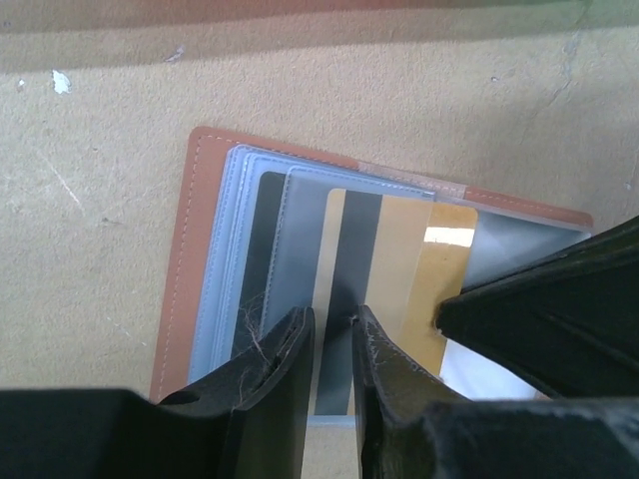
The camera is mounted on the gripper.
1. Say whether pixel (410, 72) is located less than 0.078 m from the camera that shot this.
no
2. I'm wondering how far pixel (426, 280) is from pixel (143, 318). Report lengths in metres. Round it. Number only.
0.10
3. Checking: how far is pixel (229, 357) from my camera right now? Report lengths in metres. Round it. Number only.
0.16
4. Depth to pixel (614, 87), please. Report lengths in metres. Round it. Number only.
0.17
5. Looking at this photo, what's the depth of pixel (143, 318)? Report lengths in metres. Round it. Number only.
0.16
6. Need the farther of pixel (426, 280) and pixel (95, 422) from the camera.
pixel (426, 280)
